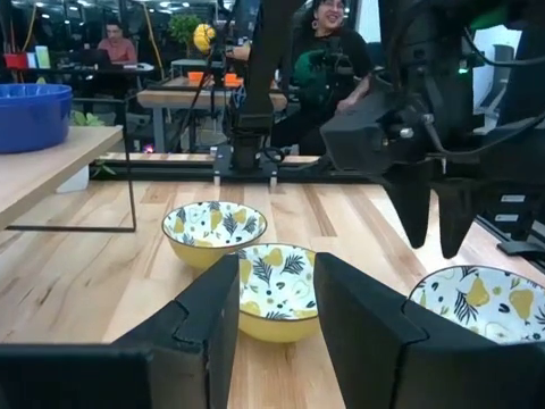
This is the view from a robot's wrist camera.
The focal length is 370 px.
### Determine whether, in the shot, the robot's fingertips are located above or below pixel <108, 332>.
In the shot, the robot's fingertips are above pixel <108, 332>.

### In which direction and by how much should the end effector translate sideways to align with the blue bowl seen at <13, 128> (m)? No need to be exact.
0.23 meters to the left to line up with the blue bowl seen at <13, 128>.

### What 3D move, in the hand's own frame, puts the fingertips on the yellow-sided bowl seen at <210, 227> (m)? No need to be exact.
Using the gripper's own axes, the move from the fingertips to the yellow-sided bowl seen at <210, 227> is 0.06 meters to the left, 0.13 meters down and 0.35 meters forward.

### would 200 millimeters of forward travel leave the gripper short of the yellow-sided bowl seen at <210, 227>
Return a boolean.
true

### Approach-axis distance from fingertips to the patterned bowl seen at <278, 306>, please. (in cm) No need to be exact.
Approximately 22 centimeters.

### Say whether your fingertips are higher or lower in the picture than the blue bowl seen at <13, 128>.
The fingertips are lower in the picture.

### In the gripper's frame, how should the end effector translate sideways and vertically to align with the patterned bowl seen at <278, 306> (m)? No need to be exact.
The sideways and vertical offset from the gripper's axis to the patterned bowl seen at <278, 306> is 0.02 meters to the right and 0.16 meters down.

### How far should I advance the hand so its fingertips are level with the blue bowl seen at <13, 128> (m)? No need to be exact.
Around 0.24 meters to go.

